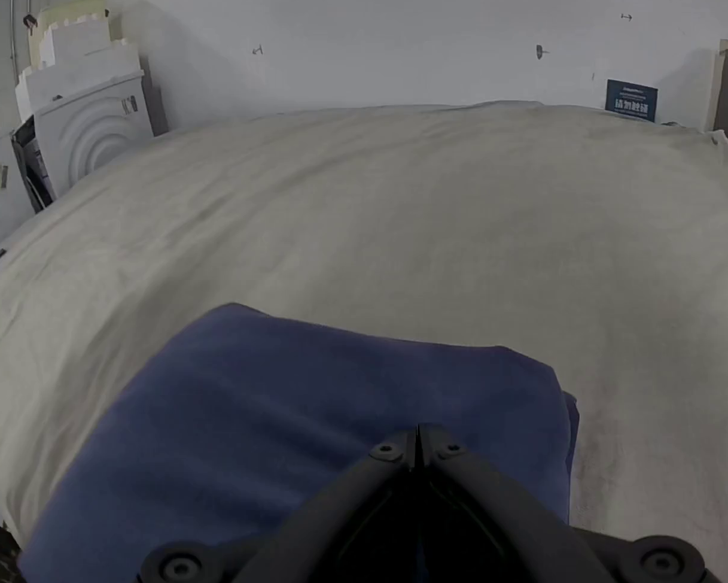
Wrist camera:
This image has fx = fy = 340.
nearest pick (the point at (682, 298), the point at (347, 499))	The point at (347, 499)
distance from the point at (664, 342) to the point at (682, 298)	0.05 metres
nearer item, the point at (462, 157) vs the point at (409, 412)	The point at (409, 412)
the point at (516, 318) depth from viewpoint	0.19 metres
